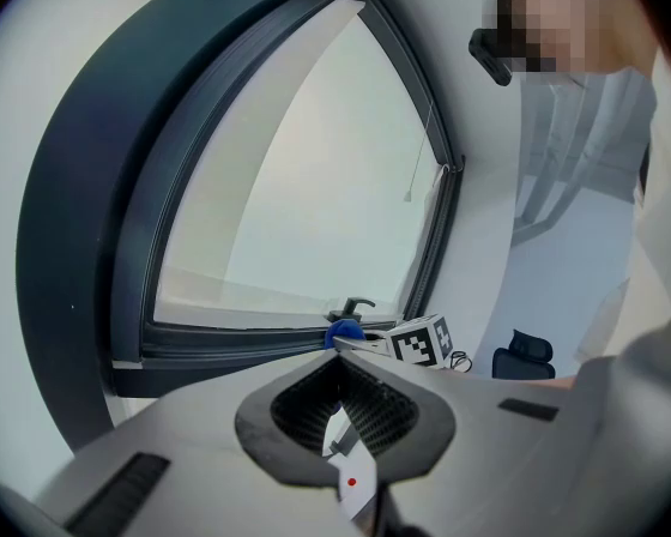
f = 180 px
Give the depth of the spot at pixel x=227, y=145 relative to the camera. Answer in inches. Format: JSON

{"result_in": 7.4}

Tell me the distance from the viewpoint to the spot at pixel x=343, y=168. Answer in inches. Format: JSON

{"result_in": 13.3}

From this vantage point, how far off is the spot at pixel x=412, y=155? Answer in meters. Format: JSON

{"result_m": 0.515}

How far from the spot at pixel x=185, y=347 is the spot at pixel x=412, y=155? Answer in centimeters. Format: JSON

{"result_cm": 73.1}

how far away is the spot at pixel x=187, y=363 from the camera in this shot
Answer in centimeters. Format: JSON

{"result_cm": 15.9}

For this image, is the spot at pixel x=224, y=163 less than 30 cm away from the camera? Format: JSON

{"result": true}

